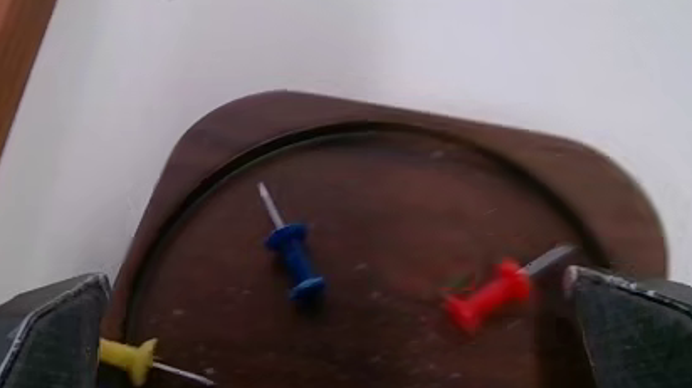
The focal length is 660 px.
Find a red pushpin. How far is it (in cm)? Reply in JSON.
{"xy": [513, 288], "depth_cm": 12.2}
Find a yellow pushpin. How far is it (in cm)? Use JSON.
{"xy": [135, 360], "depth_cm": 12.2}
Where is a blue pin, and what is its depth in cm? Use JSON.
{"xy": [288, 237], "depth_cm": 13.2}
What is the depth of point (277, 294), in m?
0.129
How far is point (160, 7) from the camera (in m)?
0.180
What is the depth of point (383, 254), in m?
0.131
